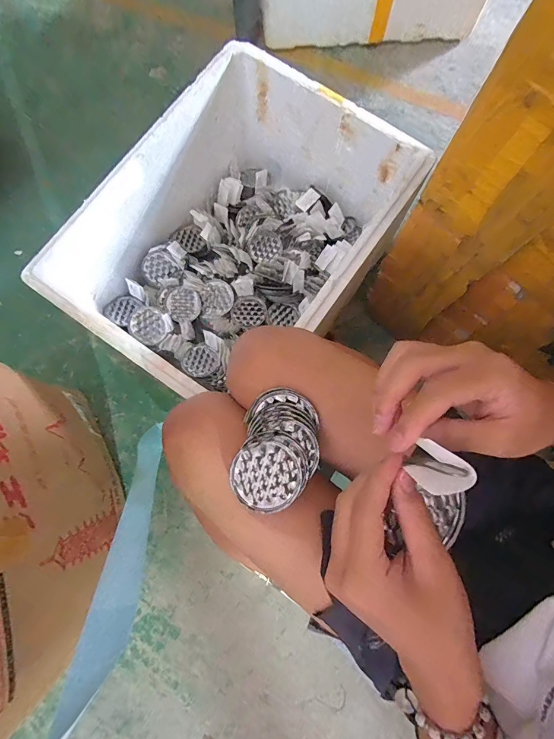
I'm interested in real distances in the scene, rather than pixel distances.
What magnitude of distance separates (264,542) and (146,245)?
0.64m

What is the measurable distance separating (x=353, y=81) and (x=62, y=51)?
2.646 ft

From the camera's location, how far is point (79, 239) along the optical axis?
2.124ft

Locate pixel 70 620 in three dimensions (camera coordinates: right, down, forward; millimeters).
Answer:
(-284, 345, 510)

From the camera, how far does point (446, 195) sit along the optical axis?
49.4 centimetres

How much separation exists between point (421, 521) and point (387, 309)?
2.055 ft

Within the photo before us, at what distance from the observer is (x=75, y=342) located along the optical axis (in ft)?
3.04

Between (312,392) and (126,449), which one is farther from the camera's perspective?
(126,449)

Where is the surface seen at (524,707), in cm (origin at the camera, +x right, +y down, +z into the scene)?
(19.3, 26.4, 28.4)

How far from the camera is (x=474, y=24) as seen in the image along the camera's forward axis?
3.442ft

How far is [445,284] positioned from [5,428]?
671 mm

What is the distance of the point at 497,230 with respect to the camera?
0.47 metres

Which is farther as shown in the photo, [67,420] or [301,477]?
[67,420]

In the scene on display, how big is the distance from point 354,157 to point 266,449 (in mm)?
621

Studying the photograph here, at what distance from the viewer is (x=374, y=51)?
1070 millimetres

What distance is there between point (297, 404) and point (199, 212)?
1.887ft

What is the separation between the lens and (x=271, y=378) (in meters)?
0.43

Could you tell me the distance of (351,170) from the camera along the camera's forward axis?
78.2 centimetres

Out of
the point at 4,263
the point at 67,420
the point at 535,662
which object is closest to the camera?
the point at 535,662

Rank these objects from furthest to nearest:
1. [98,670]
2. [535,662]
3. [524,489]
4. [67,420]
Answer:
[67,420], [524,489], [98,670], [535,662]

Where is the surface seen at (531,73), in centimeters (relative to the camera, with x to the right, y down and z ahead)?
(22.5, -26.1, 34.0)

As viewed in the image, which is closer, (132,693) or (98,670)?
(98,670)

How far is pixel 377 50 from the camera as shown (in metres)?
1.07
